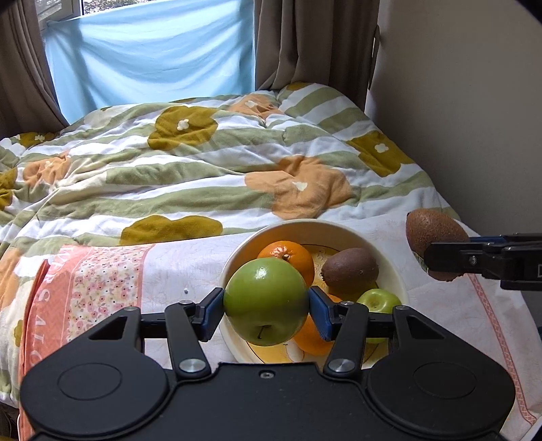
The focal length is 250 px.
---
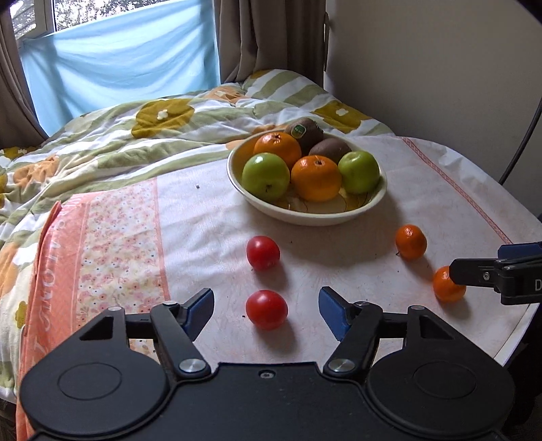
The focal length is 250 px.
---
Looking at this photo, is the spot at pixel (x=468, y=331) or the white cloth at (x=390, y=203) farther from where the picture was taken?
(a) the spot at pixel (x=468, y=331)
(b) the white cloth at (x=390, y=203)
b
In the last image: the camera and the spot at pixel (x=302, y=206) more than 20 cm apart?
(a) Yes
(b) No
a
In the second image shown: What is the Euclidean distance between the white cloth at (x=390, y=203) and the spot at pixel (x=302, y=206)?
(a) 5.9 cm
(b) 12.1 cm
b
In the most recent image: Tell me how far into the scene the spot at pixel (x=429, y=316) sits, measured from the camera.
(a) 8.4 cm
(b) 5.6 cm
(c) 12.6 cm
a
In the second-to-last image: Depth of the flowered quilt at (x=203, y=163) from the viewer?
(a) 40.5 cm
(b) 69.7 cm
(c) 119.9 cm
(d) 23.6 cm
b
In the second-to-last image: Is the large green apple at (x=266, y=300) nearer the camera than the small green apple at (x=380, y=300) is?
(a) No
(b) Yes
b
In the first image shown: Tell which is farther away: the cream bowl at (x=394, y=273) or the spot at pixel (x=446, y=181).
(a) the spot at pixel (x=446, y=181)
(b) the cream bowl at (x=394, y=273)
a
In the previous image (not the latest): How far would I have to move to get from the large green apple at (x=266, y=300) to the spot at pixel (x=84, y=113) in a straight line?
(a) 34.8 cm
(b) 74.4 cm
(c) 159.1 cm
c
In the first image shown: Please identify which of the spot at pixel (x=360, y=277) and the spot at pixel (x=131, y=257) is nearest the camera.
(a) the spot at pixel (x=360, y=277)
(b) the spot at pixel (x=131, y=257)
a
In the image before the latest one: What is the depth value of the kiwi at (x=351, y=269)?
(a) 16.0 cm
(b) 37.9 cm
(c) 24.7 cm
c
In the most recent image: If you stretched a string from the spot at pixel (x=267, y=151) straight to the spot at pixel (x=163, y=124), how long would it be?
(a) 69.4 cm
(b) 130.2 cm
a
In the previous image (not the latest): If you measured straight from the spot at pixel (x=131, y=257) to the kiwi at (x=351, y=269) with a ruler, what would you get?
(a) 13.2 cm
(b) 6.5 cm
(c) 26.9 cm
c
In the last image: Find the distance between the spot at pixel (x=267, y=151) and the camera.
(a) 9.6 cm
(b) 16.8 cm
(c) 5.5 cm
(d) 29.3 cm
d
